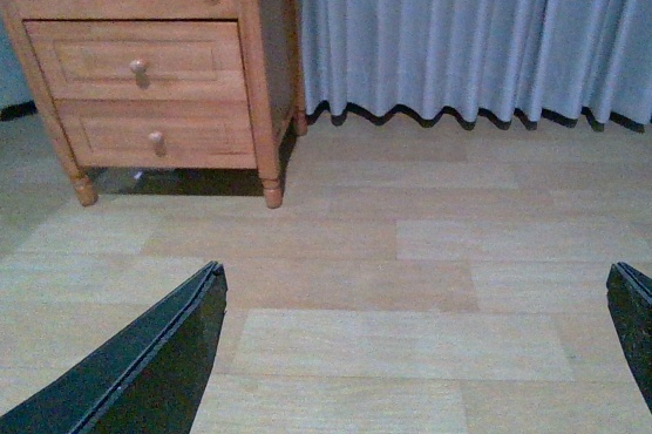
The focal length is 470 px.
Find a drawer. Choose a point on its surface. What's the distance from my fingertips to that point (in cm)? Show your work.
Where the fingertips would meet: pixel (412, 280), depth ≈ 10.0 cm
Drawer: pixel (89, 59), depth ≈ 80.8 cm
Forward = object depth − fingertip depth = 80.8 − 10.0 = 70.8 cm
Right of the fingertips ≈ -50.7 cm
Down from the fingertips ≈ -22.6 cm
Straight-line distance = √(forward² + right² + down²) = √(70.8² + (-50.7)² + (-22.6)²) = 90.0 cm
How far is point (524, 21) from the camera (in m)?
1.09
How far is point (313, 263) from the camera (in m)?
0.90
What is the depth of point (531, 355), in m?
0.72
